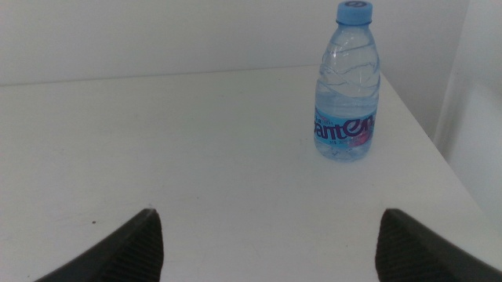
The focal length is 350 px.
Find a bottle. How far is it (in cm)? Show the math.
Pixel: (347, 86)
Edge pixels: (318, 79), (379, 83)
Size in pixels = sqrt((379 - 318)^2 + (83 - 79)^2) = 61 px
Real size: about 6.1 cm
Distance from the camera = focal length * real size / size in pixels = 350 * 6.1 / 61 = 35.0 cm
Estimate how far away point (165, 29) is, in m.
0.595
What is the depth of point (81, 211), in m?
0.365
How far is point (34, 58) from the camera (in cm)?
62.0
